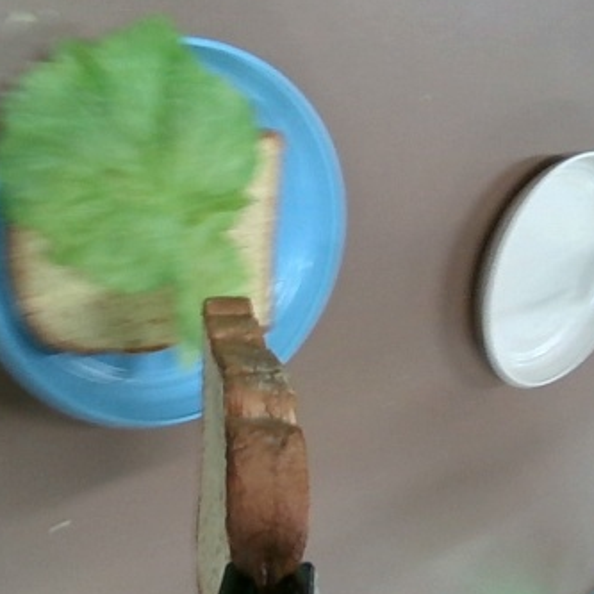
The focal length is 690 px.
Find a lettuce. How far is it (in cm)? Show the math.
Position in the image: (123, 147)
Edge pixels: (32, 70), (238, 252)
Size in the image = √((238 − 32)² + (252 − 70)²) = 275 px
True size ≈ 12.5 cm
Depth = focal length × true size ÷ size in the image = 690 × 12.5 ÷ 275 = 31.4 cm
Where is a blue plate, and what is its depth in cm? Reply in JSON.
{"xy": [132, 391], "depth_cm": 37.7}
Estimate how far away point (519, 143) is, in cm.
51.3
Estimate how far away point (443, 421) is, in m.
0.575
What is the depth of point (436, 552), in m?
0.640
